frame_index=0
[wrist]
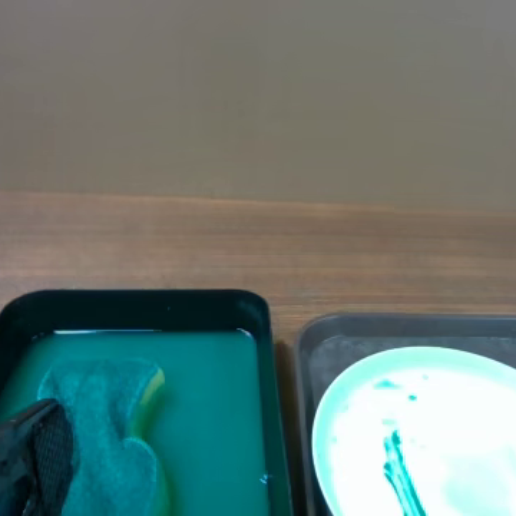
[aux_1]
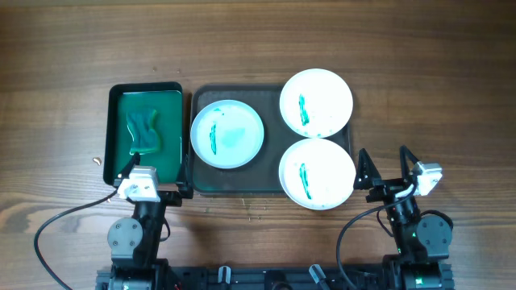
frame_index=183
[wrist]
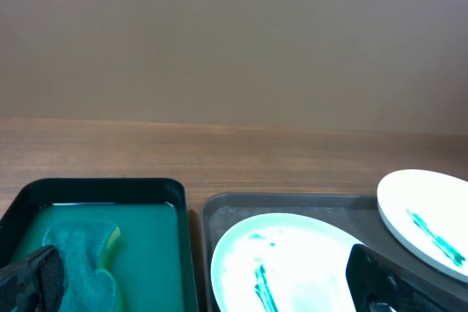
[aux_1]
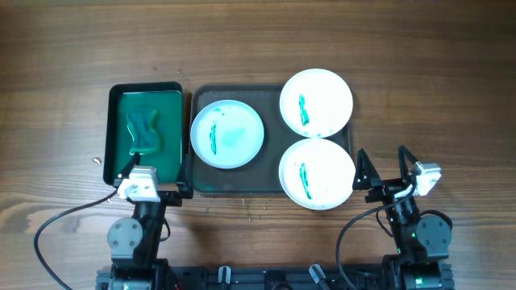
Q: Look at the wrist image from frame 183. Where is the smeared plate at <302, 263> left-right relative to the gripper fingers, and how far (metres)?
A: 0.103 right
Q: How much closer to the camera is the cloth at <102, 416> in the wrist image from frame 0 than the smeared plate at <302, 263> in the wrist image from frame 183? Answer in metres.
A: 0.049
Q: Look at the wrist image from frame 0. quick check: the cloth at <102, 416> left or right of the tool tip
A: left
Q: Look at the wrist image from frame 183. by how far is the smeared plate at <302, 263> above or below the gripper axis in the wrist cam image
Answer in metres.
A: 0.163 down
